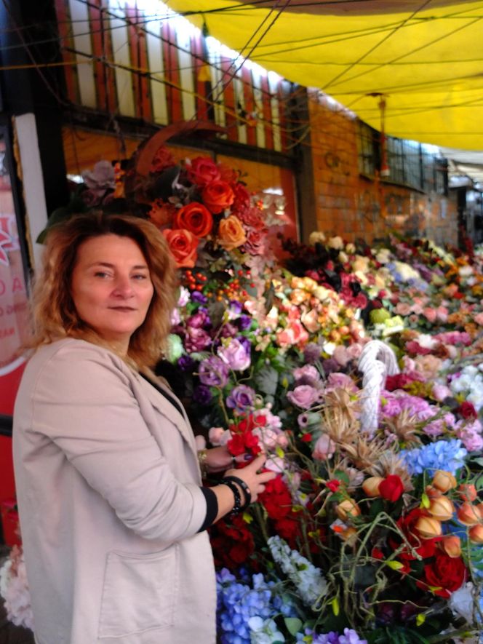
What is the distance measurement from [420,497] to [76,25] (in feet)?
6.51

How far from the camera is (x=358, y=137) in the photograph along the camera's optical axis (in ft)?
14.7

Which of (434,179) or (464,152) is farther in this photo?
(434,179)

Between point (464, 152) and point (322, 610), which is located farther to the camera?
point (464, 152)

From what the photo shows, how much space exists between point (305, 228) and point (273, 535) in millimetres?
2931

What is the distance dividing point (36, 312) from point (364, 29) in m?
1.57

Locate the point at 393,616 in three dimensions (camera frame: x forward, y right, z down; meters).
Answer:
(0.92, 0.28, 0.54)

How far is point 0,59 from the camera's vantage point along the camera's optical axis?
167 centimetres

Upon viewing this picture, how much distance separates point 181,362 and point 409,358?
0.96 metres

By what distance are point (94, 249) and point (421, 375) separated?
123cm

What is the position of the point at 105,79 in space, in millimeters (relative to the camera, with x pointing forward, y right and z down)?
(2061, -554, -989)

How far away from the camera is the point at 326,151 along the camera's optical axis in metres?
3.91

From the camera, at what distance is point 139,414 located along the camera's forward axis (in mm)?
792

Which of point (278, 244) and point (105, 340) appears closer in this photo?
point (105, 340)

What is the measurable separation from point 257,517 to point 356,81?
2227 mm

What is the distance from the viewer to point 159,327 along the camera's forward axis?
111 centimetres

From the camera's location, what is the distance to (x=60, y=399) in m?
0.74

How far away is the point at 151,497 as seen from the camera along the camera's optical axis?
2.48 feet

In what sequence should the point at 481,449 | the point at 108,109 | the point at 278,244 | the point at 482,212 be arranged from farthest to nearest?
the point at 482,212 > the point at 278,244 > the point at 108,109 > the point at 481,449

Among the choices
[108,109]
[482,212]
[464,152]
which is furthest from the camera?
[482,212]

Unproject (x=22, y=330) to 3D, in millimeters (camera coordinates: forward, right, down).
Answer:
(1884, -816, 33)

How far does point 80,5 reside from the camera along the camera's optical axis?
1948 millimetres

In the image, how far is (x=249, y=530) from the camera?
3.64 ft
